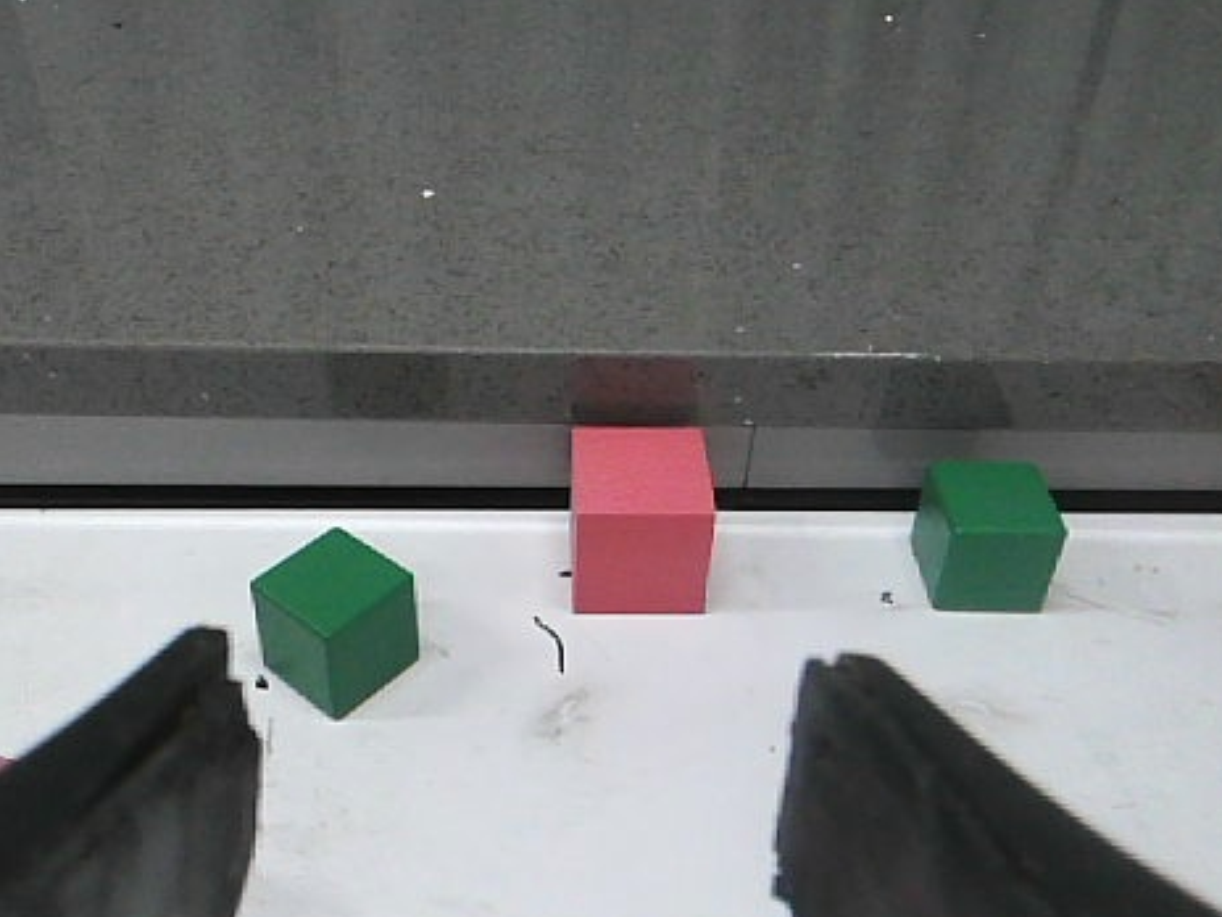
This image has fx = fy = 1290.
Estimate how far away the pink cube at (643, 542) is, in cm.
57.5
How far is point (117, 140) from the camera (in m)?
0.74
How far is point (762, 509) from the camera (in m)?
0.63
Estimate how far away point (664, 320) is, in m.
0.59
